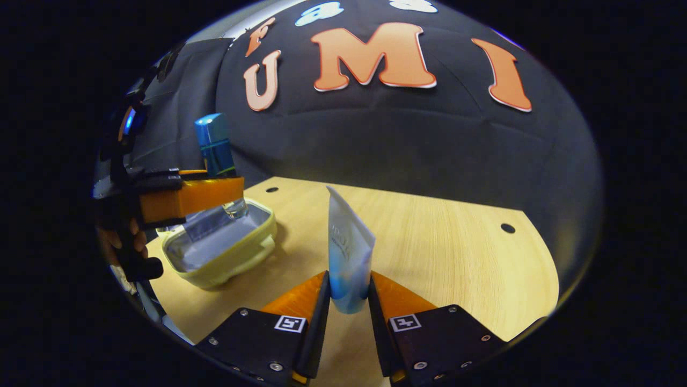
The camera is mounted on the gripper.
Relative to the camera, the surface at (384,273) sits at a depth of 28.2 cm.
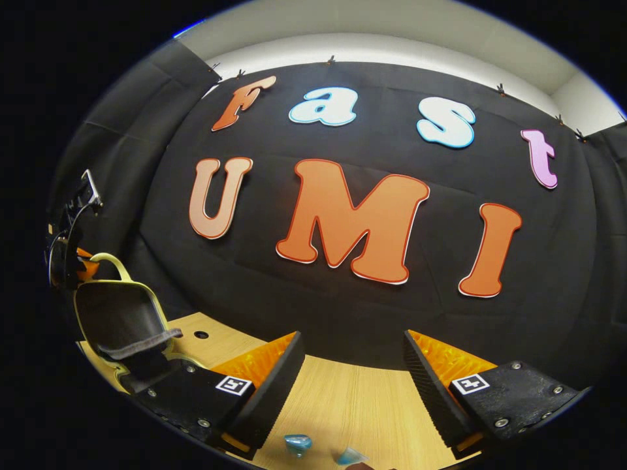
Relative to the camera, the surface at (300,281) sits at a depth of 55.3 cm.
